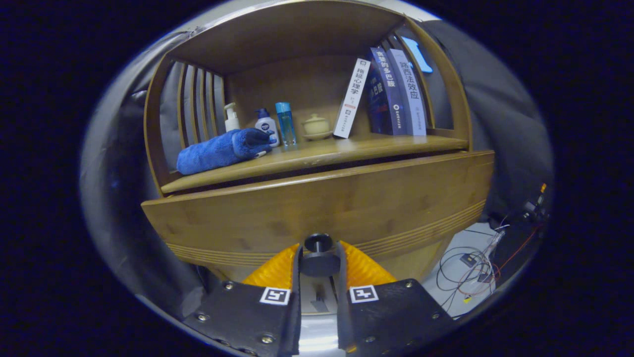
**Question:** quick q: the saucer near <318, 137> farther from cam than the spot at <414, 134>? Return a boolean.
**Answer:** True

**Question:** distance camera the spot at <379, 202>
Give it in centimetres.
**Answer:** 14.3 cm or so.

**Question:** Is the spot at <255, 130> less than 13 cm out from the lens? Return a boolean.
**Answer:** False

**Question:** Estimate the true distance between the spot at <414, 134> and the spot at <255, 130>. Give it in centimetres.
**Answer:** Around 31.6 cm, point to point.

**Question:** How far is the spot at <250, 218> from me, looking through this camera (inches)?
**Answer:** The camera is 5.6 in from the spot at <250, 218>.

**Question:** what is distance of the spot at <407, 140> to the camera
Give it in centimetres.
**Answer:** The depth is 20.7 cm.

